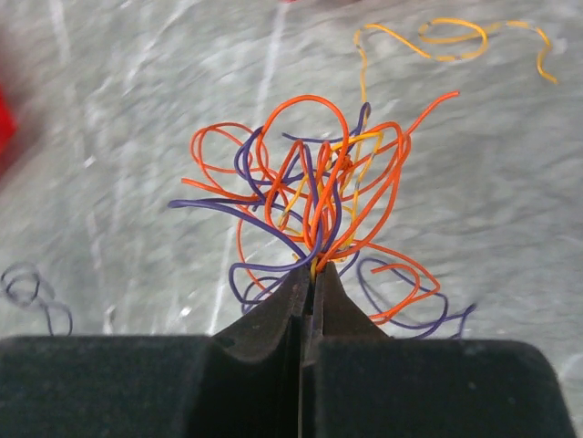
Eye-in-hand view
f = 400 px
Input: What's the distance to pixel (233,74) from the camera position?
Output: That's 26.2 centimeters.
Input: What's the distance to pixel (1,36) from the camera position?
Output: That's 35.4 centimeters.
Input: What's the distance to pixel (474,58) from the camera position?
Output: That's 19.8 centimeters.
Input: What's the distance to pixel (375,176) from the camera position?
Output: That's 23.1 centimeters.
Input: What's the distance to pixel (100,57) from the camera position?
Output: That's 31.0 centimeters.
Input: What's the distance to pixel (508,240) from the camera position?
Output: That's 20.3 centimeters.
